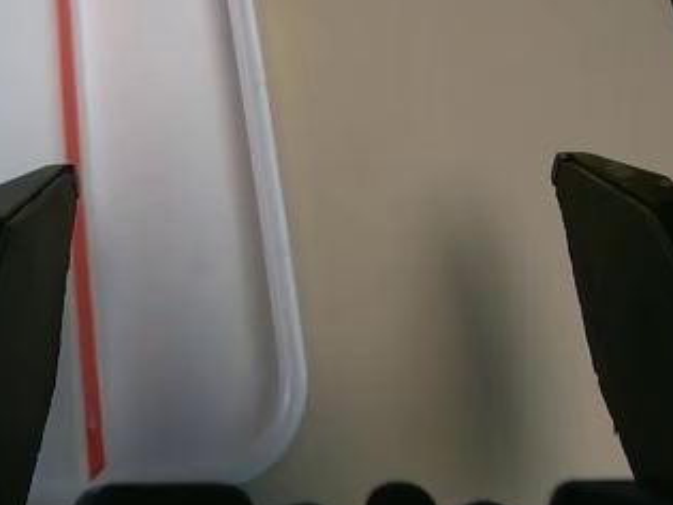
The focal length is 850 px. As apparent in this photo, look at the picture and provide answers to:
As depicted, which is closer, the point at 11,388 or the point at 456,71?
the point at 11,388

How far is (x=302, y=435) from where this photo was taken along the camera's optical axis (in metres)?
0.15

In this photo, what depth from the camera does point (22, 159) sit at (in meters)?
0.16

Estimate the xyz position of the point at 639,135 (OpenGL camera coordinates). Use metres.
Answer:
(0.058, 0.023, -0.166)

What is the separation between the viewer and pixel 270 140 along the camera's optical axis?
0.541 feet

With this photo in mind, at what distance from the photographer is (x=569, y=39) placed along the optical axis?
171 mm

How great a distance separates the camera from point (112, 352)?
0.505 ft

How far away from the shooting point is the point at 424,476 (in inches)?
5.98

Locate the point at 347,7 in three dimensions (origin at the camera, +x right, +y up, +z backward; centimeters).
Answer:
(0.2, 5.1, -17.4)

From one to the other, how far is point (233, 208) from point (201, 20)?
4.2 cm

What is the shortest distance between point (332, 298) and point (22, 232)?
0.235ft

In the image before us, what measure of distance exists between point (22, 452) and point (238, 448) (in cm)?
5.9

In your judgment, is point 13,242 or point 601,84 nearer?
point 13,242

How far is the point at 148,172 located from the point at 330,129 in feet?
0.12

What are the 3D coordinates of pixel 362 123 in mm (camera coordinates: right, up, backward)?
(5, 26, -168)

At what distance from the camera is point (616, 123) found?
167 mm

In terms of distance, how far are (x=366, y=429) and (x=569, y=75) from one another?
0.08 m

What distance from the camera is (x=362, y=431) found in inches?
6.06

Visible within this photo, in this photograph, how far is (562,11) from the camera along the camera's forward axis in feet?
0.57

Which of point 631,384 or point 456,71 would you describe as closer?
point 631,384

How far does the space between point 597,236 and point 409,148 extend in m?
0.06
